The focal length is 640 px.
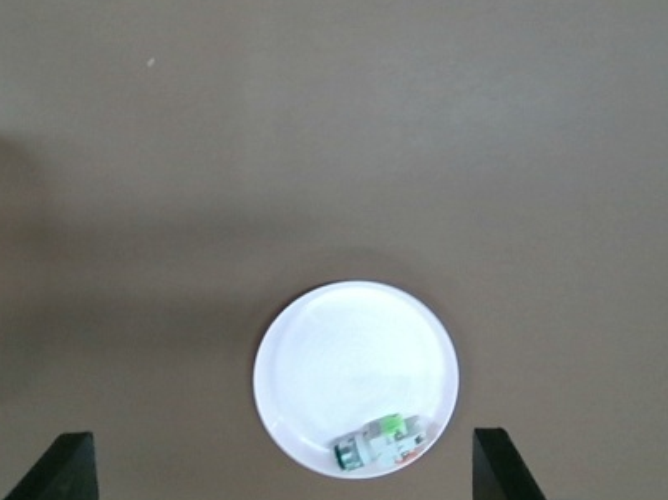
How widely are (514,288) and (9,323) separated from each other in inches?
18.42

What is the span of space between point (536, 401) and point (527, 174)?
21.2cm

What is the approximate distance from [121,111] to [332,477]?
0.391 m

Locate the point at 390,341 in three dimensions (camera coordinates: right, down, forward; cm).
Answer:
(5.2, 8.4, 59.7)

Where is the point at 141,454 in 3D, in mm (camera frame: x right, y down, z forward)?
(-182, 193, 614)

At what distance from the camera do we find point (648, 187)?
57.8cm

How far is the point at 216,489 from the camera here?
620 mm

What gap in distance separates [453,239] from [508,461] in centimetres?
46.0

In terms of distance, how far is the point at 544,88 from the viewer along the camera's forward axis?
1.850 ft

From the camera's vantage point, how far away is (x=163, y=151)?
571 millimetres

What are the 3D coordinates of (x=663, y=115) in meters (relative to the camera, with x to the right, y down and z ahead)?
(0.296, -0.121, 0.568)

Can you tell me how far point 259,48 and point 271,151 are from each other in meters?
0.091

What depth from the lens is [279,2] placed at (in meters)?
0.551

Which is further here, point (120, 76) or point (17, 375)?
point (17, 375)

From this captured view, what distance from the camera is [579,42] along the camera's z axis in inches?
21.96

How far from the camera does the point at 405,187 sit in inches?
22.73

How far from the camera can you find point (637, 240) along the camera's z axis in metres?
0.586

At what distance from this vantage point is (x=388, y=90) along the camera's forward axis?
564 millimetres

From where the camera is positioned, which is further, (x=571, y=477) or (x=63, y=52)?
(x=571, y=477)

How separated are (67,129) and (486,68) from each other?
0.379 metres
